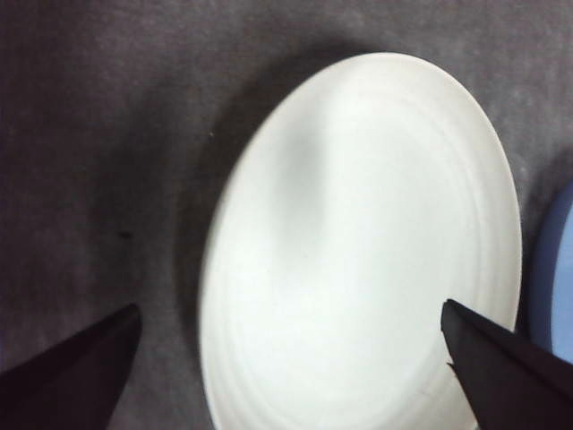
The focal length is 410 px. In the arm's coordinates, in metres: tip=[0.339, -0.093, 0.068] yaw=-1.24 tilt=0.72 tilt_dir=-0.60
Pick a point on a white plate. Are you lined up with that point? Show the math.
White plate: at (367, 210)
Going straight down, the gripper lands at: (229, 295)
Error right in the image: about 0.079 m
Error up in the image: about 0.035 m
Image right, in the arm's axes = (cos(yaw), sin(yaw)) = (cos(-1.24), sin(-1.24)) = (0.325, -0.946)
Image up, in the arm's axes = (-sin(yaw), cos(yaw)) = (0.946, 0.325)
Move = error right * image right + error up * image up = 0.079 * (0.325, -0.946) + 0.035 * (0.946, 0.325) = (0.059, -0.063) m
Target = tip + move = (0.339, -0.093) + (0.059, -0.063) = (0.398, -0.156) m
Distance to move = sqrt(0.059^2 + (-0.063)^2) = 0.086 m
Lined up (within 0.02 m)? 0.086 >= 0.02, so no
